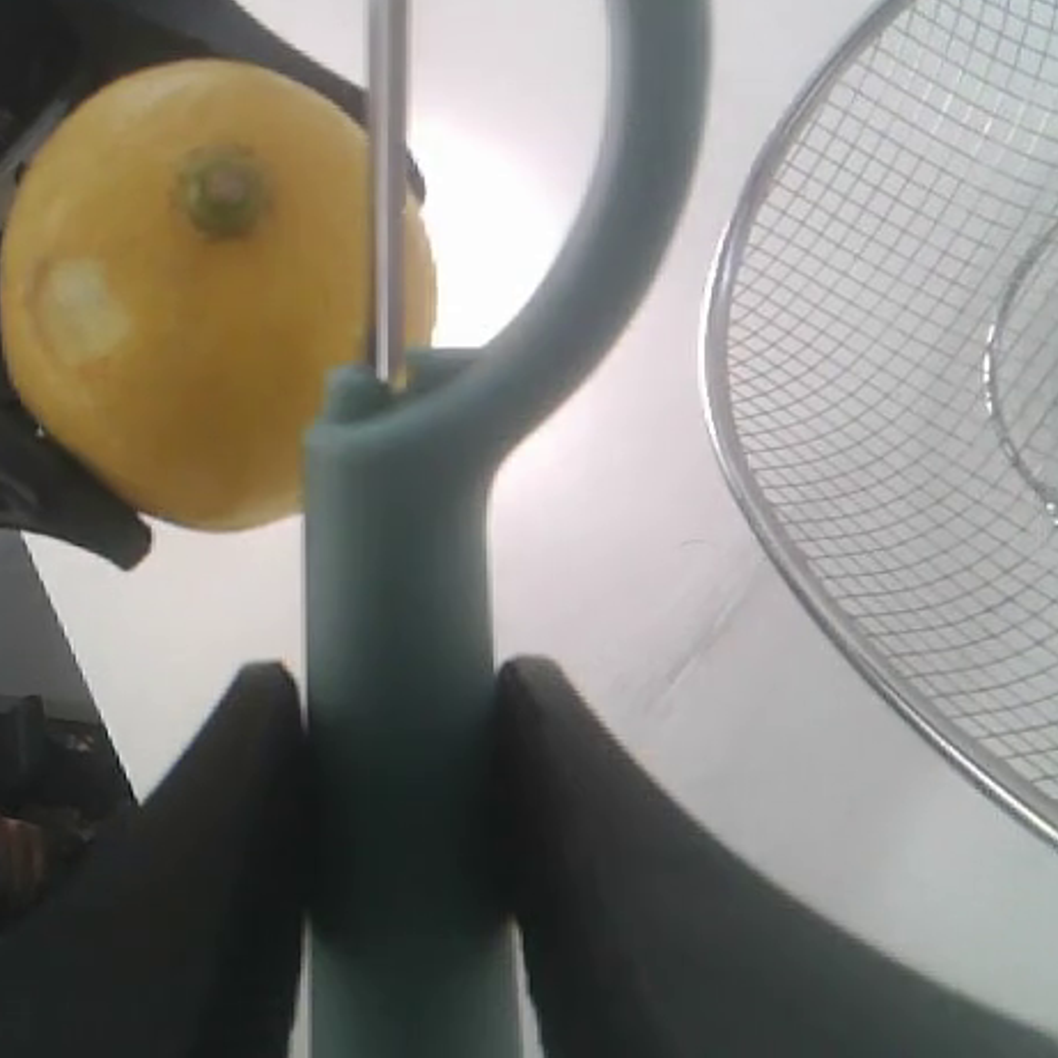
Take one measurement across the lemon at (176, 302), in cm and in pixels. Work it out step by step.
True span ≈ 5.0 cm
Opposite edges: (105, 480), (270, 71)
Span in the image = √((270 - 105)² + (480 - 71)²) = 441 px
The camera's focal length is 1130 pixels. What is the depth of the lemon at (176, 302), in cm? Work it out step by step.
Depth = focal length · true span / span in the image = 1130 · 5.0 / 441 = 12.8 cm
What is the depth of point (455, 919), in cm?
10.0
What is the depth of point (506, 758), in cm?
10.0
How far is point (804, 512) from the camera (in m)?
0.337
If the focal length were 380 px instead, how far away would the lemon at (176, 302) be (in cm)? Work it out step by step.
Depth = focal length · true span / span in the image = 380 · 5.0 / 441 = 4.3 cm
